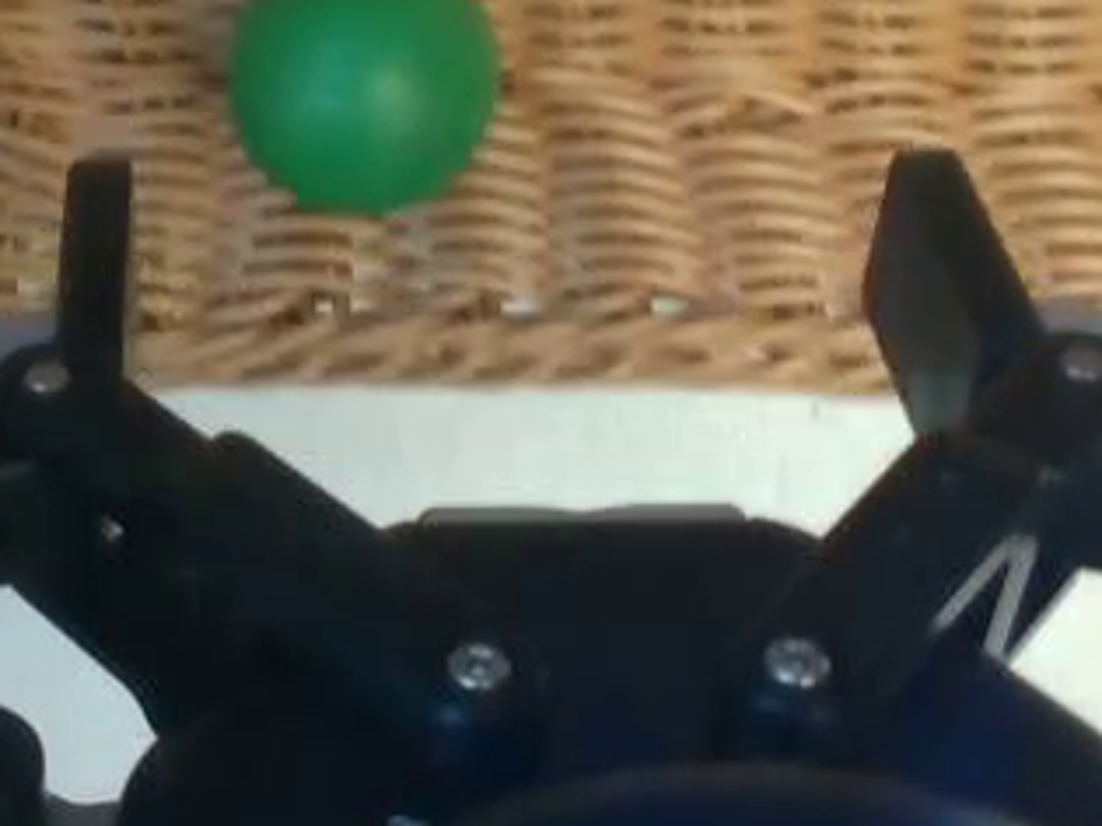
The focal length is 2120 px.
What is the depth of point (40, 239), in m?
0.354
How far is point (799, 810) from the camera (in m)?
0.118
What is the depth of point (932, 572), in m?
0.140
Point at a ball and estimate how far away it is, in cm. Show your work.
Location: (362, 64)
Edges: (229, 75), (498, 75)
Apparent span = 498 - 229 = 269 px
Real span ≈ 4.4 cm
Distance = focal length × real span / apparent span = 2120 × 4.4 / 269 = 34.7 cm
